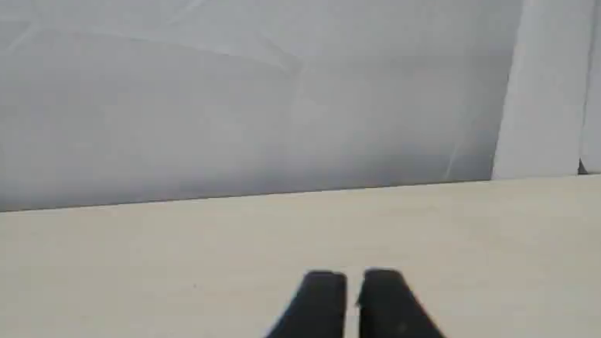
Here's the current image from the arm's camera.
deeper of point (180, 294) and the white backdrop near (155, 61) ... The white backdrop near (155, 61)
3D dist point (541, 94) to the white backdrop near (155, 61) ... 41.1 cm
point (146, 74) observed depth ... 71.8 cm
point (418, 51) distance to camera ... 73.5 cm
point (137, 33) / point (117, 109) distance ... 8.3 cm
